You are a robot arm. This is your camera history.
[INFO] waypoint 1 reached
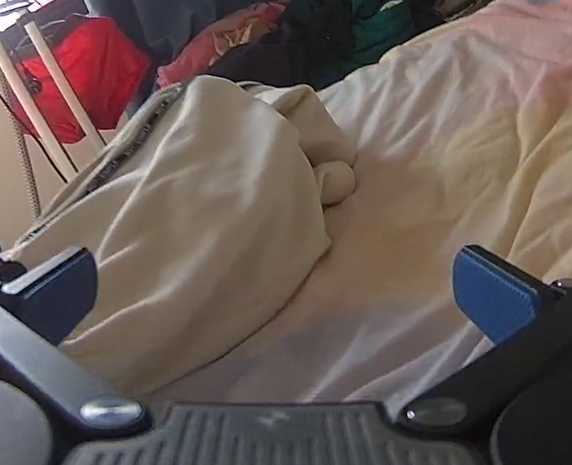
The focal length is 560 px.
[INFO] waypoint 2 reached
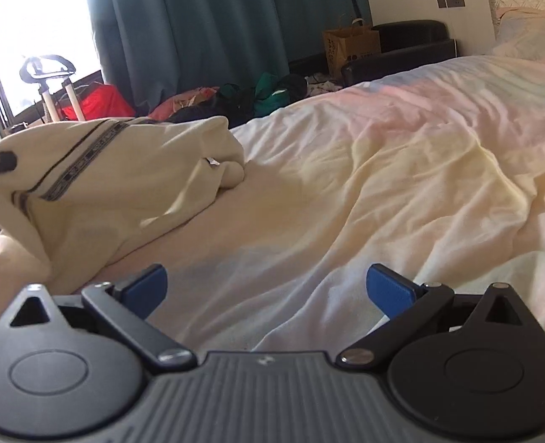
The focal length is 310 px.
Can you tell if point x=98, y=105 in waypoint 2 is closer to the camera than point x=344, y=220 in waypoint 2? no
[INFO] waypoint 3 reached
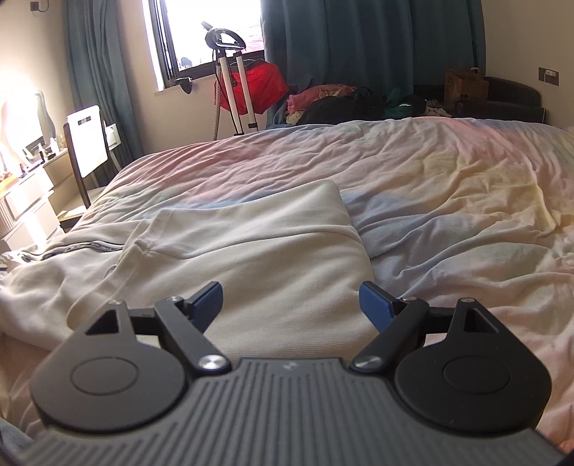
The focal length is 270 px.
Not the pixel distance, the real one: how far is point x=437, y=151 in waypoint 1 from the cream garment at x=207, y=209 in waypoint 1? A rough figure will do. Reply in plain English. Approximately 9 inches.
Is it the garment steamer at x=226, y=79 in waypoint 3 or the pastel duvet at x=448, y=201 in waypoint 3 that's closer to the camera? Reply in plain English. It's the pastel duvet.
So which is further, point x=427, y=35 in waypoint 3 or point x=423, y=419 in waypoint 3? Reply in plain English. Point x=427, y=35 in waypoint 3 is deeper.
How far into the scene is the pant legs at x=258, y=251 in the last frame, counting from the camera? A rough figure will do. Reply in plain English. Somewhere near 9 inches.
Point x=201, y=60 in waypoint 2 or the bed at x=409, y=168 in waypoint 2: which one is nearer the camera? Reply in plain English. That would be the bed at x=409, y=168 in waypoint 2.
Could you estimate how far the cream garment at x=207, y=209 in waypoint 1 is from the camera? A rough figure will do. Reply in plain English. The cream garment at x=207, y=209 in waypoint 1 sits about 15 inches away.
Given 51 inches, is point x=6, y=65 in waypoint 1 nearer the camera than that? yes
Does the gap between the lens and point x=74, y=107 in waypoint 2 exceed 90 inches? no
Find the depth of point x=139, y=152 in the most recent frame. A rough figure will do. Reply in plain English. About 67 inches from the camera.
